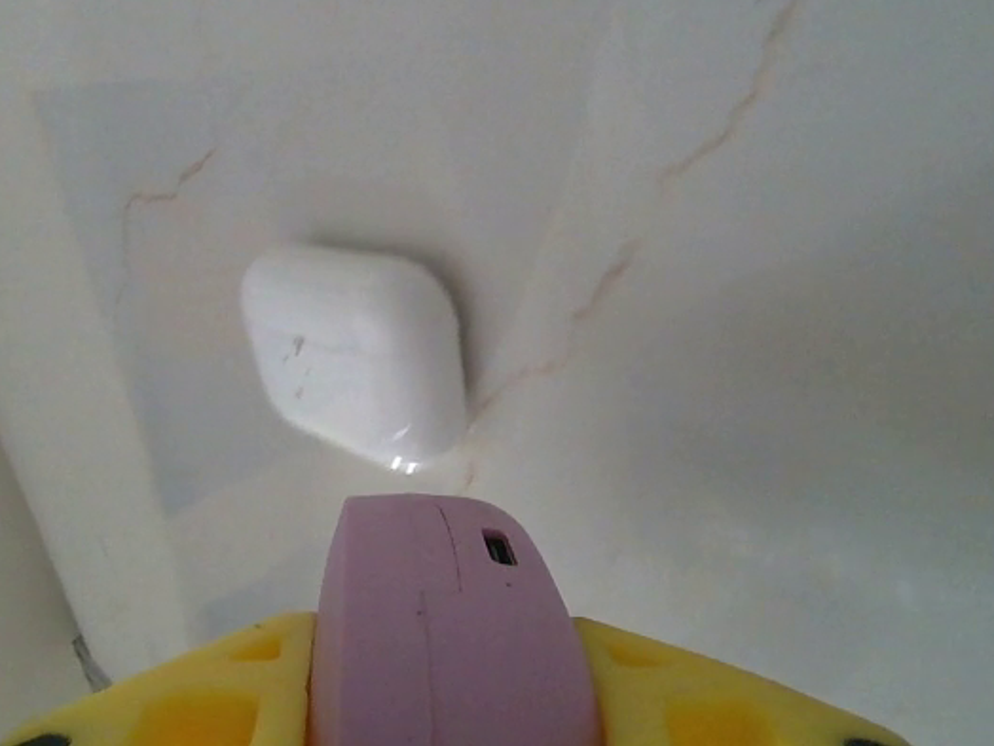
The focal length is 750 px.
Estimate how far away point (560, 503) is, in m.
0.146
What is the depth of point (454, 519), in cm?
9.0
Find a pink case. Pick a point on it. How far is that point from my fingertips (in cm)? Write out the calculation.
Where the fingertips would meet: at (452, 655), depth ~ 9.4 cm
Pink case: at (456, 722), depth ~ 6.4 cm
Ahead = object depth - fingertip depth = 6.4 - 9.4 = -3.0 cm
Right of the fingertips ~ 0.0 cm
Down from the fingertips ~ -0.5 cm
Distance = sqrt(ahead**2 + right**2 + down**2) = sqrt((-3.0)**2 + 0.0**2 + (-0.5)**2) = 3.0 cm
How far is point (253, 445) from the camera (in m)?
0.242
